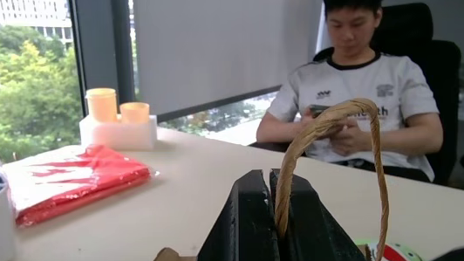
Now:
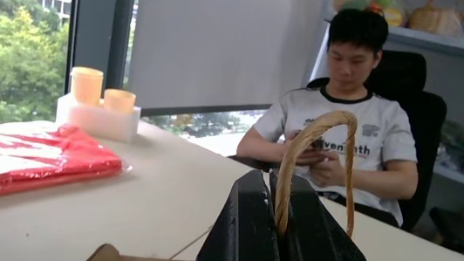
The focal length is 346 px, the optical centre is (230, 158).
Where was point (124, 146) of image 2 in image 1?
[148, 154]
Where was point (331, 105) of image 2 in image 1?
[341, 73]
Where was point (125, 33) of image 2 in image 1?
[127, 46]
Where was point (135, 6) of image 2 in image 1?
[131, 16]
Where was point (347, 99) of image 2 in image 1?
[355, 63]
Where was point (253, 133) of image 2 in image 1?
[268, 118]
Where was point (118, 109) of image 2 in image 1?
[135, 121]
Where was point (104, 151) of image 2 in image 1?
[130, 162]
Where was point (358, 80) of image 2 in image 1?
[363, 43]
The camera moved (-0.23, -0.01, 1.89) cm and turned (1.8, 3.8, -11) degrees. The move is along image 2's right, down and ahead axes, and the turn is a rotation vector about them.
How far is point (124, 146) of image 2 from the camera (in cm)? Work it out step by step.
Same point in image 1: (148, 154)
Lens distortion: small
Corrected for the turn = (148, 154) rotated by (-1.8, -3.8, 11) degrees = (125, 147)
Disparity in x = 125 - 124 = 1 px, too small to triangulate
Depth ≈ 69.4 cm
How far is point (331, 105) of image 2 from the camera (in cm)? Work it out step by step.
Same point in image 1: (341, 73)
Lens distortion: small
Corrected for the turn = (341, 73) rotated by (-1.8, -3.8, 11) degrees = (328, 106)
Disparity in x = 328 - 331 = -3 px, too small to triangulate
Depth ≈ 103.7 cm
